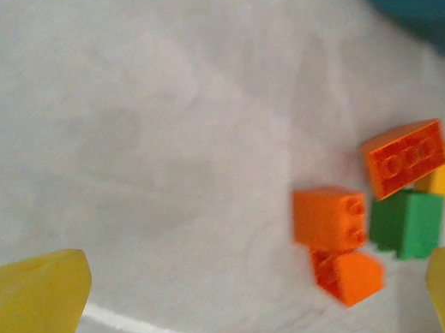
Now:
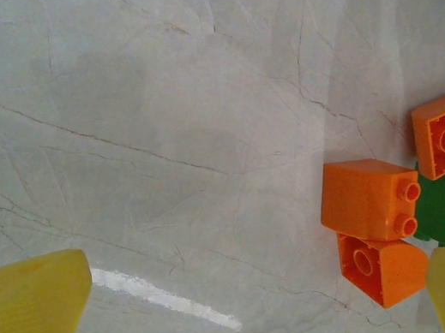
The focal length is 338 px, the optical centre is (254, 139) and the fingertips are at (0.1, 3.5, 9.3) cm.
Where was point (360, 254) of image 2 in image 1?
[326, 265]
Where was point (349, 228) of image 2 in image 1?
[315, 243]
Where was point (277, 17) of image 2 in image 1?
[246, 80]
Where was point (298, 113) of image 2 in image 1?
[268, 152]
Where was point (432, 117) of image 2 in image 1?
[376, 148]
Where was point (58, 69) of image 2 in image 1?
[71, 122]
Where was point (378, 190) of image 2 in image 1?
[333, 209]
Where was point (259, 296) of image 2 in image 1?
[244, 304]
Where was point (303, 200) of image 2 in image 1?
[277, 222]
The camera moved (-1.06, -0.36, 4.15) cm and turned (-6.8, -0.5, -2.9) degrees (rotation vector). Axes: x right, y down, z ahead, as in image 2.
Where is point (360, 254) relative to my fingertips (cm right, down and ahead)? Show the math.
Match in image 1: (326, 265)
Lens distortion: small
Corrected for the turn = (326, 265) rotated by (6.8, 0.5, 2.9) degrees = (321, 225)
Shift in x = 321 - 360 = -39 px
Pixels from centre = 321 - 254 = 67 px
Depth = (focal length × move right - pixels from centre × move ahead) / shift = (338 × (-1.06) - 67 × 4.15) / (-39) = (-358.28 - 278.05) / (-39) = -636.33 / (-39) = 16.3 cm
Right of the camera = (x - centre x) × depth / focal length = (360 - 254) × 16.3 / 338 = 5.1 cm
Down from the camera = (y - centre y) × depth / focal length = (254 - 139) × 16.3 / 338 = 5.5 cm
Offset = (right, down, depth) - fingertips = (5.1, 5.5, 16.3) - (0.1, 3.5, 9.3) = (5.0, 2.0, 7.0) cm
Is that point where the fingertips would close? no
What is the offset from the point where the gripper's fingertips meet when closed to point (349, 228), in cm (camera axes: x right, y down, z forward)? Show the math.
Match in image 1: (315, 243)
Lens distortion: small
Corrected for the turn = (315, 243) rotated by (6.8, 0.5, 2.9) degrees = (312, 203)
Shift in x = 312 - 349 = -37 px
Pixels from centre = 312 - 254 = 58 px
Depth = (focal length × move right - pixels from centre × move ahead) / shift = (338 × (-1.06) - 58 × 4.15) / (-37) = (-358.28 - 240.7) / (-37) = -598.98 / (-37) = 16.2 cm
Right of the camera = (x - centre x) × depth / focal length = (349 - 254) × 16.2 / 338 = 4.6 cm
Down from the camera = (y - centre y) × depth / focal length = (228 - 139) × 16.2 / 338 = 4.3 cm
Offset = (right, down, depth) - fingertips = (4.6, 4.3, 16.2) - (0.1, 3.5, 9.3) = (4.5, 0.8, 6.9) cm
Is that point where the fingertips would close? no
